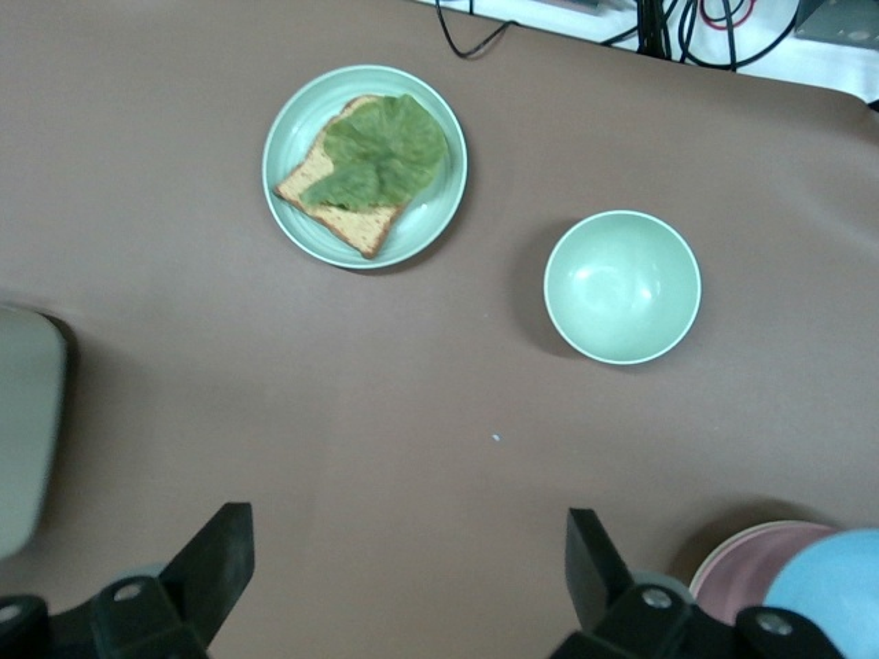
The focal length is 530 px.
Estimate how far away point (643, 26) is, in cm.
53.3
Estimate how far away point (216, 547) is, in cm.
12.8
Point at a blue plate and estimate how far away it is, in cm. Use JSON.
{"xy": [322, 99], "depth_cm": 52.8}
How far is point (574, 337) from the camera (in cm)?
48.2
